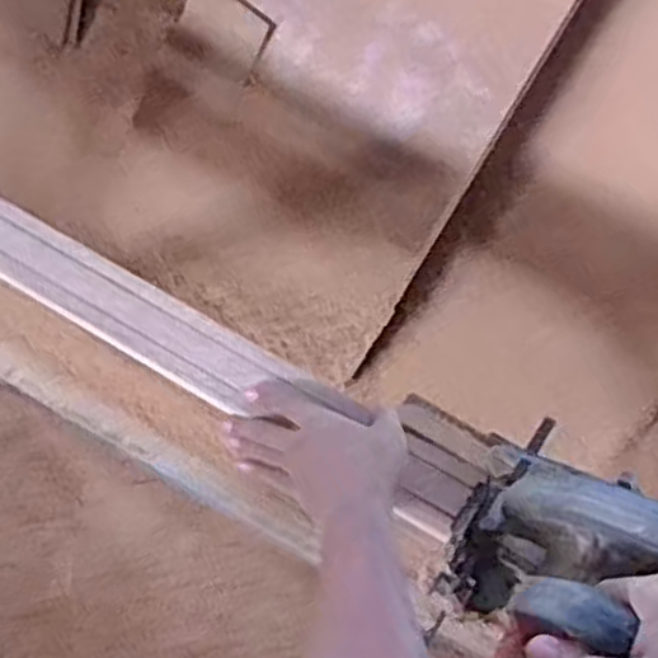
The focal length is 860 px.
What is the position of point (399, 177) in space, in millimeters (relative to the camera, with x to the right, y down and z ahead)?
(107, -225, 1331)

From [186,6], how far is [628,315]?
0.883 m

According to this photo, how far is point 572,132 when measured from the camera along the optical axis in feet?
4.473

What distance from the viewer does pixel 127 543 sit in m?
1.489

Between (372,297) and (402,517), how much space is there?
0.677 metres

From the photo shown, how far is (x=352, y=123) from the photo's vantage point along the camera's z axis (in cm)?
134.5

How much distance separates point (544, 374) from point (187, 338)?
2.550 ft

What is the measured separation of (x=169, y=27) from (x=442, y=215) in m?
0.571

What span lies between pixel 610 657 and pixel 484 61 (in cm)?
99.1

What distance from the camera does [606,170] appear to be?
1371 millimetres

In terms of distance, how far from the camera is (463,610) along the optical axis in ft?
2.250

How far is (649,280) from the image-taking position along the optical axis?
1.384m

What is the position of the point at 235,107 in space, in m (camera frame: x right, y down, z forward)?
(-0.147, -0.347, 1.417)

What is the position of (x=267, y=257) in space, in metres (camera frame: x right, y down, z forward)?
(-0.101, -0.115, 1.446)

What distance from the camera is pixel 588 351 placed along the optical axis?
4.616 feet

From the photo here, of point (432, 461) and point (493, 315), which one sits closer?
point (432, 461)

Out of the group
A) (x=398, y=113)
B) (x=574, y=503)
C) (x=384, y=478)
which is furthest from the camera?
(x=398, y=113)

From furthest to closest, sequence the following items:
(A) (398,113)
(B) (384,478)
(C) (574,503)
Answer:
(A) (398,113)
(B) (384,478)
(C) (574,503)

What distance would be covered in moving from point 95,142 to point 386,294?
568 mm

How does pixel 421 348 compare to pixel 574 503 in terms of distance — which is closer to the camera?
pixel 574 503

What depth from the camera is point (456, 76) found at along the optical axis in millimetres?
1284

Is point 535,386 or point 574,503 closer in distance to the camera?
point 574,503

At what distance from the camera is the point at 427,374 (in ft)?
4.767
